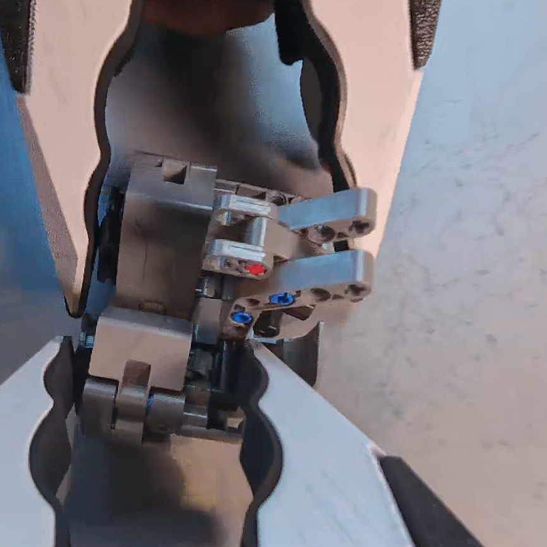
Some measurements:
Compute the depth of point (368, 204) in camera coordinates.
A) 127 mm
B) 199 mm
A)
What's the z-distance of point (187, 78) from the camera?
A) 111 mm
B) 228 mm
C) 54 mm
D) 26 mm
B)
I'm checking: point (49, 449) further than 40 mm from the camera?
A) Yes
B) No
A)
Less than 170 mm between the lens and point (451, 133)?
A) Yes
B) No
B)
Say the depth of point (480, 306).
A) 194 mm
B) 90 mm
A)
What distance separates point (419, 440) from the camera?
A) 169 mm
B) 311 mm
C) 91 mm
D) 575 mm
A)
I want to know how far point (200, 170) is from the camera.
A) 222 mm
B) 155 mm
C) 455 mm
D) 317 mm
B)
